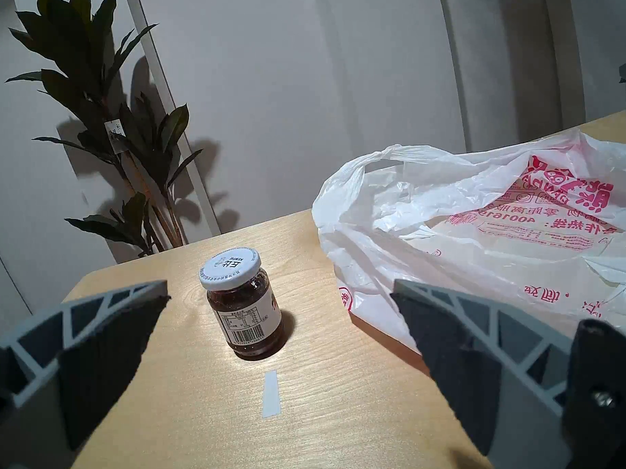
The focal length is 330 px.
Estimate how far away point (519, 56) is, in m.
1.65
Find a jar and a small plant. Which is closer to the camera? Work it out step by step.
Jar: pixel (243, 303), depth ≈ 27.5 cm
Small plant: pixel (73, 38), depth ≈ 102.4 cm
Compare the depths: 27.5 < 102.4
Closer to the camera: jar
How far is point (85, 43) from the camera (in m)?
1.07
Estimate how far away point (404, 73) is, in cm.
144.8
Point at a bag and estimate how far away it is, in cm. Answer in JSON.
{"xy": [567, 226], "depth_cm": 32.4}
